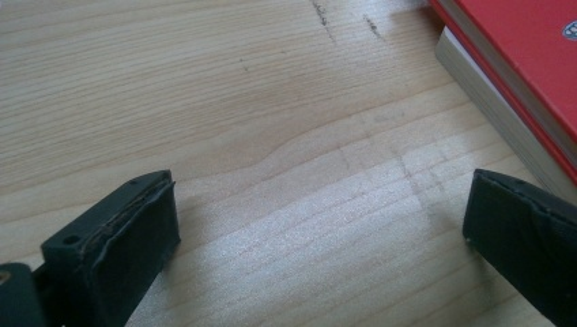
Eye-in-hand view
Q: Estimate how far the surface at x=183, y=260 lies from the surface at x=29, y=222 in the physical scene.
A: Roughly 5.6 cm
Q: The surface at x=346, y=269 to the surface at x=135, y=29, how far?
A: Roughly 14.1 cm
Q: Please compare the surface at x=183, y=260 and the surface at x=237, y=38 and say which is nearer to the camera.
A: The surface at x=183, y=260
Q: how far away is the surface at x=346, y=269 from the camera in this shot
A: Roughly 9.2 cm
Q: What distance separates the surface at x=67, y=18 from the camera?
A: Roughly 14.4 cm
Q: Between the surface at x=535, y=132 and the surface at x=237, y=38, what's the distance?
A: Roughly 12.3 cm
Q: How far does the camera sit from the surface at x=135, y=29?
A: Roughly 14.0 cm
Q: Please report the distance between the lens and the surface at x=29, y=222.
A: Roughly 10.0 cm
